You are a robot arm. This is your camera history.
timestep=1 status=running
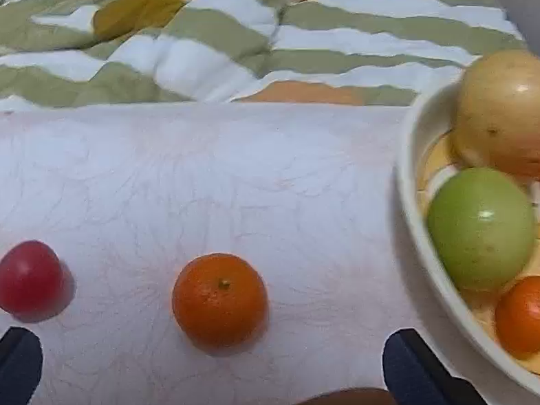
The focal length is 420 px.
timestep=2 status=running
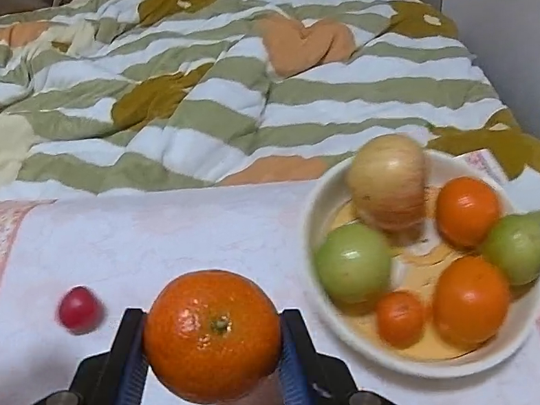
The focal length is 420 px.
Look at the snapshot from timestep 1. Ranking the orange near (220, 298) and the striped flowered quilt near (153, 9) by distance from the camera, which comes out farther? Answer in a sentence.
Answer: Between the orange near (220, 298) and the striped flowered quilt near (153, 9), the object deeper in the scene is the striped flowered quilt.
